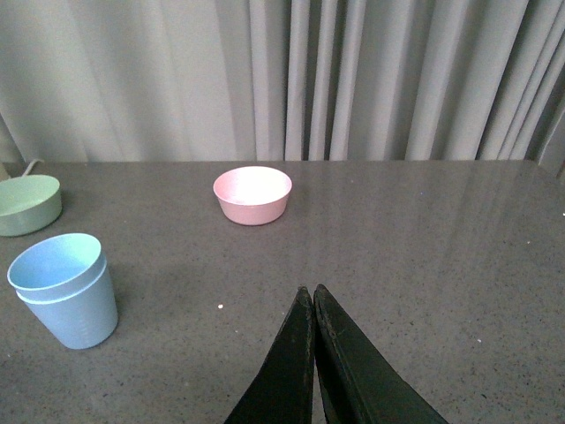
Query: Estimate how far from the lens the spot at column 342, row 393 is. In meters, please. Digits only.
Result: 0.069
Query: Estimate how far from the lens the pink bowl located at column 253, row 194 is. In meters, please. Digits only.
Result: 0.598
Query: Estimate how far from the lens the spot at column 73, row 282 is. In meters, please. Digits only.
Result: 0.300
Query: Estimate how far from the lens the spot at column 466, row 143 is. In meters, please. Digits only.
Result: 0.697
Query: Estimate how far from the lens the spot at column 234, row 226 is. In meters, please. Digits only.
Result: 0.528
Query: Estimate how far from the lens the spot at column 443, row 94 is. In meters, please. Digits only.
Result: 0.641
